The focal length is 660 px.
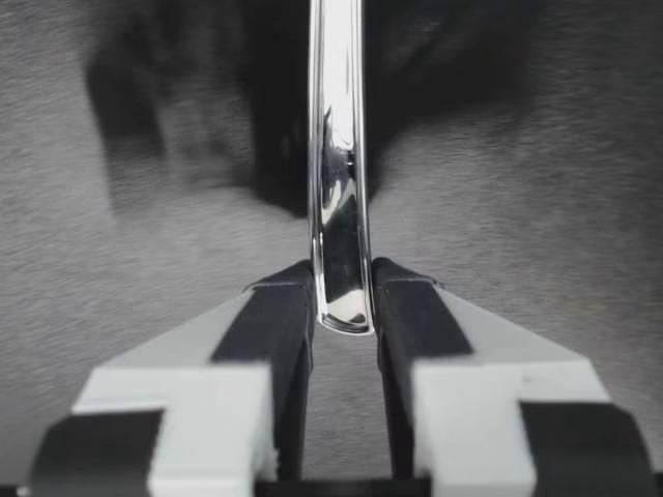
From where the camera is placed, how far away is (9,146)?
0.156m

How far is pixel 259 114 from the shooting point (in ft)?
0.512

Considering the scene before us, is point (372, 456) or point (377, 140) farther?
point (372, 456)

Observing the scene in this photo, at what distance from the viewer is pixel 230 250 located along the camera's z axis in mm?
175

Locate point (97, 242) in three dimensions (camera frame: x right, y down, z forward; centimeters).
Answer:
(-6.5, -0.1, 17.0)

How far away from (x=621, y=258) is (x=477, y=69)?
70mm

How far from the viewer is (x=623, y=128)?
0.538 ft

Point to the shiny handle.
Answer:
[340, 207]

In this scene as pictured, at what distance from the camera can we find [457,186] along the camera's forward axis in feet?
0.558

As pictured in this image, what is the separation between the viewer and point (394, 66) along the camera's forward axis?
0.502 feet

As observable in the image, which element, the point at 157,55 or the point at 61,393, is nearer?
the point at 157,55

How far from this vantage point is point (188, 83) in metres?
0.151

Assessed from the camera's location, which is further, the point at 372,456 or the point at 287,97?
the point at 372,456

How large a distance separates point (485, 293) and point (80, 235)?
0.110 meters

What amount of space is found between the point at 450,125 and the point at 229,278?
0.233 feet

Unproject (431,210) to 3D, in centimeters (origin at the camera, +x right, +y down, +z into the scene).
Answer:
(2.1, -0.9, 17.3)

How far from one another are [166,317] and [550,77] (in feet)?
0.390

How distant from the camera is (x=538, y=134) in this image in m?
0.164
